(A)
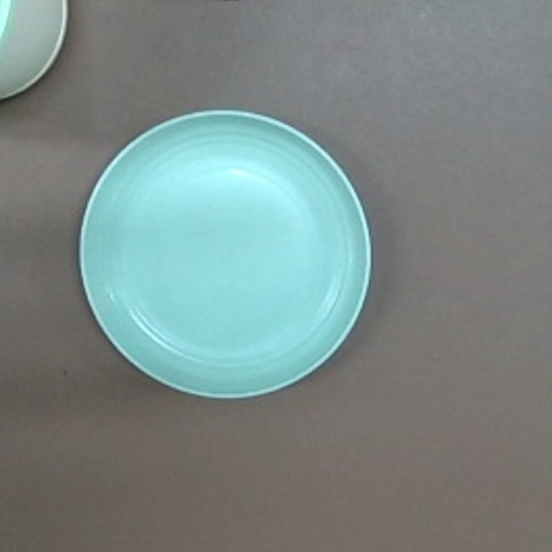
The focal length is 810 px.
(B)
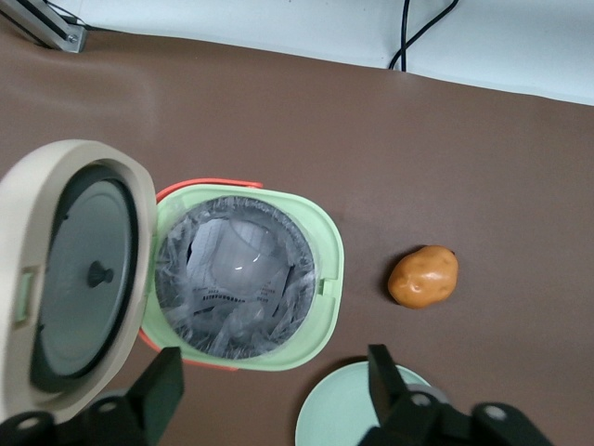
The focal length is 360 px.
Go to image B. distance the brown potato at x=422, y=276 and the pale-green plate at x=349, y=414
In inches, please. 8.1 inches
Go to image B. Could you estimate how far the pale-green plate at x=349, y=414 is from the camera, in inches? 18.2 inches
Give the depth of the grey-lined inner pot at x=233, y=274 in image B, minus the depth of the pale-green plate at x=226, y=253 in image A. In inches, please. -10.0 inches
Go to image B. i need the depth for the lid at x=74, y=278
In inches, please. 9.1 inches
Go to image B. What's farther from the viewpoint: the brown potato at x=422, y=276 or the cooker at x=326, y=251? The brown potato
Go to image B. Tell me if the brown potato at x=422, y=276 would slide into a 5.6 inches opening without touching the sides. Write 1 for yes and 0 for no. 1
